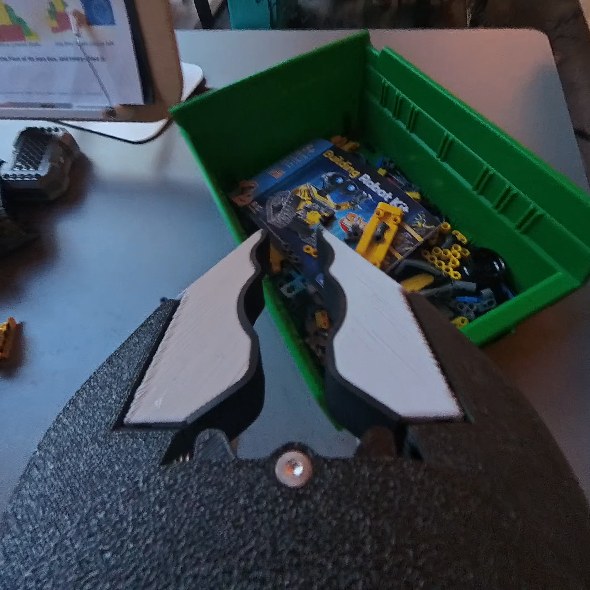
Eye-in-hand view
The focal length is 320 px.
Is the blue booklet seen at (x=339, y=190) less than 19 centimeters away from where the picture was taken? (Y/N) N
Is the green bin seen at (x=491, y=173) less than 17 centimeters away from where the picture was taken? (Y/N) N
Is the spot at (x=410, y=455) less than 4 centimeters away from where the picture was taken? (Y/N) N
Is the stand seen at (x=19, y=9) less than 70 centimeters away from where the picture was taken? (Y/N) Y
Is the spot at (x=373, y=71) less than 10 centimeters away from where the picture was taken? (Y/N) N
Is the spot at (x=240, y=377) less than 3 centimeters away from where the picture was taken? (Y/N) N
